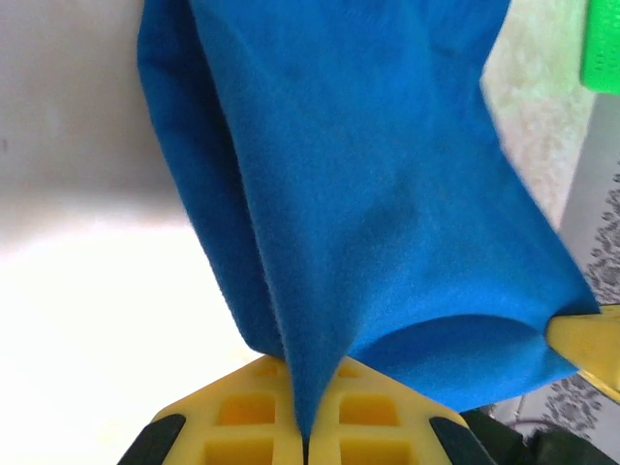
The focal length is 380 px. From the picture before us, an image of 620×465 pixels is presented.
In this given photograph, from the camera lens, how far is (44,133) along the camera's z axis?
0.381 feet

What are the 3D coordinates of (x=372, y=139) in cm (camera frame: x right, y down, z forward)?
(3.3, -4.6, 18.2)

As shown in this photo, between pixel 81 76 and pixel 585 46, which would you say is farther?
pixel 585 46

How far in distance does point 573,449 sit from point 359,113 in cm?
39.2

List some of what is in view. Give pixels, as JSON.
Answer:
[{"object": "blue shirt", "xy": [368, 194]}]

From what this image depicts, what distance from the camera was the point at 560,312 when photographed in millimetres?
207

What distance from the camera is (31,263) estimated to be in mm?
122

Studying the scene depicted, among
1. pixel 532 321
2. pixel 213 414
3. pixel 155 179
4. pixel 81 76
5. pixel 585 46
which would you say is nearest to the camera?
pixel 213 414

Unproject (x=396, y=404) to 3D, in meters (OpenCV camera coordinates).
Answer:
(0.017, 0.031, 0.069)

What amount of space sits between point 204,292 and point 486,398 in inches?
5.52

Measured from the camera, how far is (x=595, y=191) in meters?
0.598

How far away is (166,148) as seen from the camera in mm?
128

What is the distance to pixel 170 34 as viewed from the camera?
13.0 cm

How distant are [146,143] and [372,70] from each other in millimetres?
119

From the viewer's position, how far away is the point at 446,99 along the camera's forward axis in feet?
0.804

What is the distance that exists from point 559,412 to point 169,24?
2.606 ft

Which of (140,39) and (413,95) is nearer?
(140,39)

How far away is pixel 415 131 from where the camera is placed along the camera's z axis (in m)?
0.212
